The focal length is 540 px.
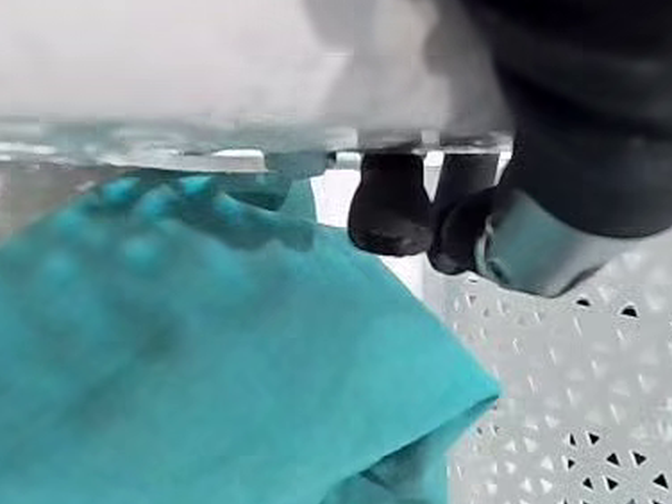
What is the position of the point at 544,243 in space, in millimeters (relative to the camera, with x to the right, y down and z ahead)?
(29, -1, 73)

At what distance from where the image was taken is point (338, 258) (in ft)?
0.580

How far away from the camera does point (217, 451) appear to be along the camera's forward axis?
0.144m

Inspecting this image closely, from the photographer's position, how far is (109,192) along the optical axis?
16.0 cm

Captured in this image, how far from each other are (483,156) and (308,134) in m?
0.067

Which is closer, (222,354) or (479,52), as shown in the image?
(479,52)

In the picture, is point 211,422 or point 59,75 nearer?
point 59,75

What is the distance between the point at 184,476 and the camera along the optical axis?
14.0 cm

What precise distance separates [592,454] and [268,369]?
139 millimetres

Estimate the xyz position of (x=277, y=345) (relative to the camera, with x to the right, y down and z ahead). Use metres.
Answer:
(-0.016, 0.026, 0.157)

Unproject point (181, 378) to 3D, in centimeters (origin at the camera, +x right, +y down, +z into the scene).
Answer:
(-4.0, 3.2, 14.6)

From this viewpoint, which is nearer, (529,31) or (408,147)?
(529,31)

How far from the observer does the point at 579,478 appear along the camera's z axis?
21.6 centimetres

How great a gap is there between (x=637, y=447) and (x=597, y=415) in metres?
0.016

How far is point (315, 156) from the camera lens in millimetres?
125

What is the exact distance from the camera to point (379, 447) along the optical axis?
163 millimetres

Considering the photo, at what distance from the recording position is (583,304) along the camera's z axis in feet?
0.661

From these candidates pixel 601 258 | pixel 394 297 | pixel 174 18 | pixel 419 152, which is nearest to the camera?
pixel 174 18

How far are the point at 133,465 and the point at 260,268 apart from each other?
6.0cm

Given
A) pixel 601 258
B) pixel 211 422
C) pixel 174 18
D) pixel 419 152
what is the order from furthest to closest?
pixel 211 422
pixel 419 152
pixel 601 258
pixel 174 18

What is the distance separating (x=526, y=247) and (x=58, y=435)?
0.116m

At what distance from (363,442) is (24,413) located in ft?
0.285

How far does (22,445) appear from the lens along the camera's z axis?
0.129 metres
